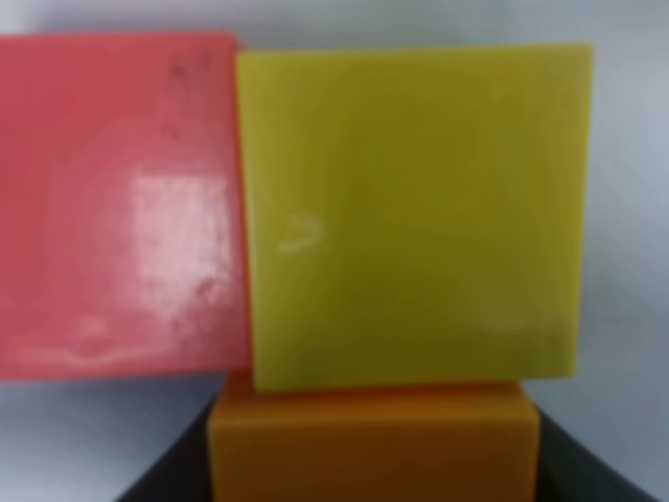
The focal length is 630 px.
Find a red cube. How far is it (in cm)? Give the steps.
Position in the image: (120, 199)
Edges: (116, 33), (124, 374)
Size in the image = sqrt((124 - 116)**2 + (374 - 33)**2) = 341 px
Physical size ~ 4.9 cm
Distance from the camera = focal length * physical size / size in the image = 630 * 4.9 / 341 = 9.1 cm
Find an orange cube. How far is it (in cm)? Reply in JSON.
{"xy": [371, 443], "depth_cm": 8.6}
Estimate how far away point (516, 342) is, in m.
0.09
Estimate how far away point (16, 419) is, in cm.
12.1
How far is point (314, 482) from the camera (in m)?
0.09
